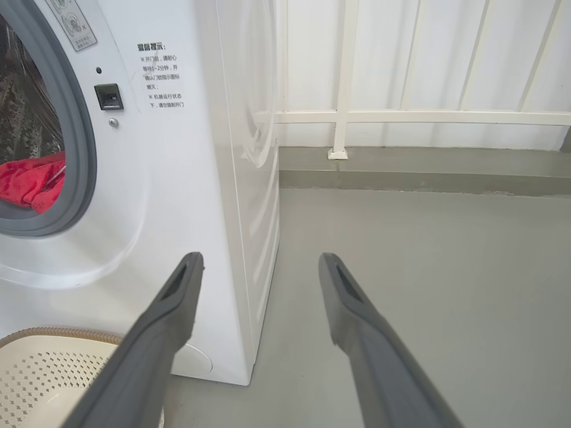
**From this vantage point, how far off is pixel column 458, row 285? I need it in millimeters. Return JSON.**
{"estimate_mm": 711}

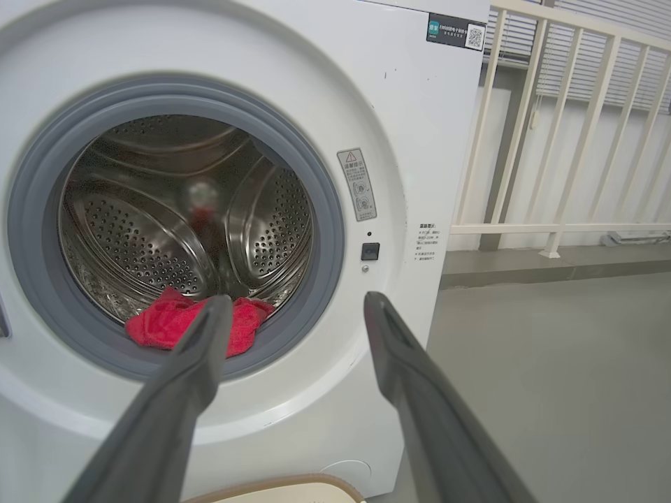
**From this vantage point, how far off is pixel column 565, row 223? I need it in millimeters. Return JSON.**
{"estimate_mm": 1781}

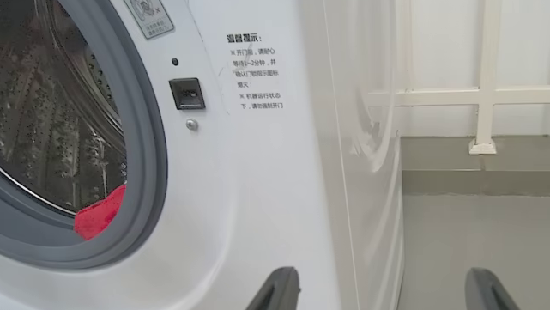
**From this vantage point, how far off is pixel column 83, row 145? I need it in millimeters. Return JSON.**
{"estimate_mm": 801}

